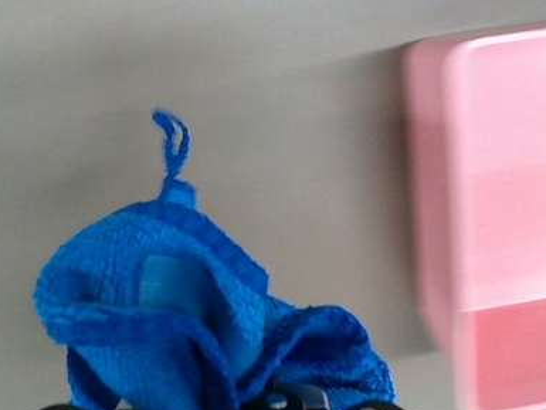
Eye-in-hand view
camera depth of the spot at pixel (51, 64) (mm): 347
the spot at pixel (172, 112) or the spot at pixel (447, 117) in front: spot at pixel (447, 117)
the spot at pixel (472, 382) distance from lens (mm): 389
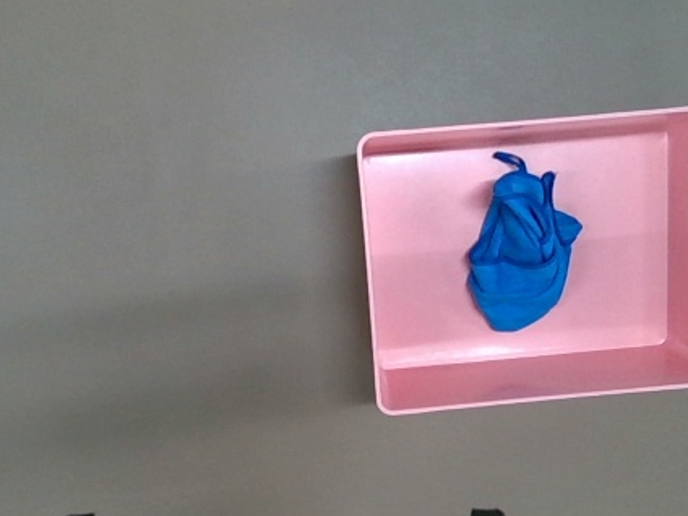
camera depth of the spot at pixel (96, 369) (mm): 631
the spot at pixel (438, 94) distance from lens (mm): 612
